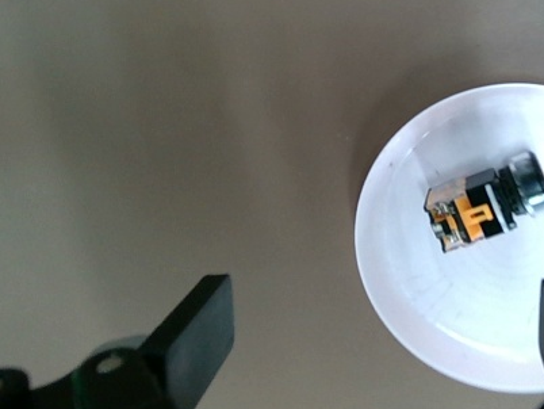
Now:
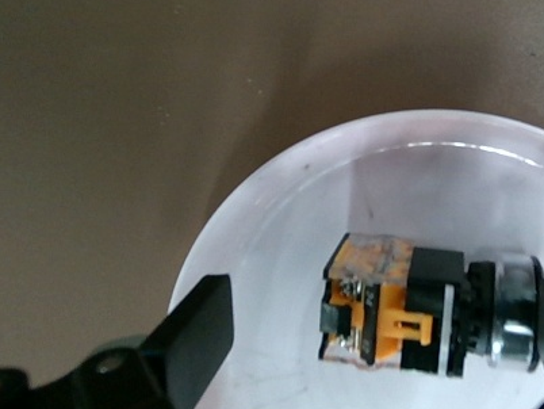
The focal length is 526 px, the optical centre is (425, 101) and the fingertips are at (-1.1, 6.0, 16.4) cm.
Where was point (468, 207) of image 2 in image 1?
[485, 141]
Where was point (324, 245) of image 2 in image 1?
[419, 198]
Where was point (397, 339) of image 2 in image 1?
[476, 224]
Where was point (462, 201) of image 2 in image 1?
[480, 140]
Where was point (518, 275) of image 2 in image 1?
[522, 164]
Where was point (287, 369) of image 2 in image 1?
[436, 278]
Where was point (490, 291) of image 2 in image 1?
[511, 179]
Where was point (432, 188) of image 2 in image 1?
[462, 141]
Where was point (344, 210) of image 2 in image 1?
[421, 176]
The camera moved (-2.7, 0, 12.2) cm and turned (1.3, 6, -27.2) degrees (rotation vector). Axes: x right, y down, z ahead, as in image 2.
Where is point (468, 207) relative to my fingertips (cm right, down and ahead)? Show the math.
Same point in image 1: (485, 141)
Lens distortion: small
Corrected for the turn = (485, 141) rotated by (-1.3, -6, 27.2) degrees = (404, 163)
Parallax in x = 404 − 468 = -64 px
Pixels from centre = 404 − 425 = -21 px
Depth = (focal length × move right − pixels from centre × move ahead) / parallax = (526 × (-2.7) − (-21) × 12.2) / (-64) = (-1420.2 − (-256.2)) / (-64) = -1164 / (-64) = 18.2 cm
Right of the camera = (x − centre x) × depth / focal length = (468 − 425) × 18.2 / 526 = 1.5 cm
Down from the camera = (y − centre y) × depth / focal length = (207 − 101) × 18.2 / 526 = 3.7 cm
Offset = (right, down, depth) − fingertips = (1.5, 3.7, 18.2) − (-1.1, 6.0, 16.4) = (2.6, -2.3, 1.8) cm
If I closed now, would that point be between the fingertips? no
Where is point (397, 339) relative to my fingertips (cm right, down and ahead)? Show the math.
Same point in image 1: (476, 224)
Lens distortion: small
Corrected for the turn = (476, 224) rotated by (-1.3, -6, 27.2) degrees = (358, 233)
Parallax in y = 233 − 339 = -106 px
Pixels from centre = 233 − 101 = 132 px
Depth = (focal length × move down − pixels from centre × move ahead) / parallax = (526 × 0 − 132 × 12.2) / (-106) = (0 − 1610.4) / (-106) = -1610.4 / (-106) = 15.2 cm
Right of the camera = (x − centre x) × depth / focal length = (397 − 425) × 15.2 / 526 = -0.8 cm
Down from the camera = (y − centre y) × depth / focal length = (339 − 101) × 15.2 / 526 = 6.9 cm
Offset = (right, down, depth) − fingertips = (-0.8, 6.9, 15.2) − (-1.1, 6.0, 16.4) = (0.3, 0.9, -1.2) cm
If I closed now, would that point be between the fingertips? yes
